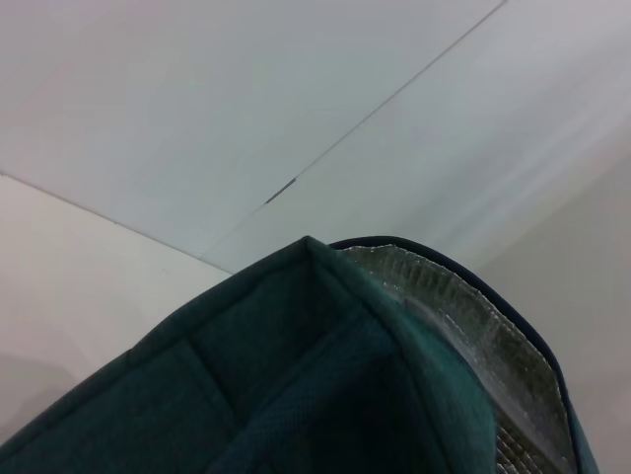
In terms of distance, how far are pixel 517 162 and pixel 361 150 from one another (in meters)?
0.477

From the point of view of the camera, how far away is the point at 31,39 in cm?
35.1

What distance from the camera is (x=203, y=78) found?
45.1 cm

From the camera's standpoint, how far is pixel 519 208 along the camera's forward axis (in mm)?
1314

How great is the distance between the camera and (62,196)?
0.473 m

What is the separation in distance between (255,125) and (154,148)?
95 millimetres

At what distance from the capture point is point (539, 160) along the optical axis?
1117 millimetres

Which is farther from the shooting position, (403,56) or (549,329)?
(549,329)

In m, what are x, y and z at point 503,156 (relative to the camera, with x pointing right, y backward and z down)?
(0.315, -0.981, -0.135)

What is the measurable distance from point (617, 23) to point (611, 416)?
1.112m

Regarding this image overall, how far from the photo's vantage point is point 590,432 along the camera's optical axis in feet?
5.128

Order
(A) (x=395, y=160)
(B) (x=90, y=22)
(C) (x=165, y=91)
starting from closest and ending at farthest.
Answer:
(B) (x=90, y=22)
(C) (x=165, y=91)
(A) (x=395, y=160)

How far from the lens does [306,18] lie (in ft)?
1.517

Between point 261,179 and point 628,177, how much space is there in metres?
1.341

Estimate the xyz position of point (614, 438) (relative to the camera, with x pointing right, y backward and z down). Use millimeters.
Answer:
(780, -1549, 509)

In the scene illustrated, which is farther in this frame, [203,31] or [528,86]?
[528,86]

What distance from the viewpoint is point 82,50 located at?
37.6cm

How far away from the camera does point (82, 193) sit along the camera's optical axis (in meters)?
0.482

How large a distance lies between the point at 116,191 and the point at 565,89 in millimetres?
691

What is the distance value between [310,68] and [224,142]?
9.8 centimetres

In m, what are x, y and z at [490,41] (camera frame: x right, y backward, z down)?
(0.195, -0.653, -0.213)

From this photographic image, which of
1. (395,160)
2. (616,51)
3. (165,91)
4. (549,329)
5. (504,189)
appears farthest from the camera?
(549,329)

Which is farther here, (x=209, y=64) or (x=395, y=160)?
(x=395, y=160)
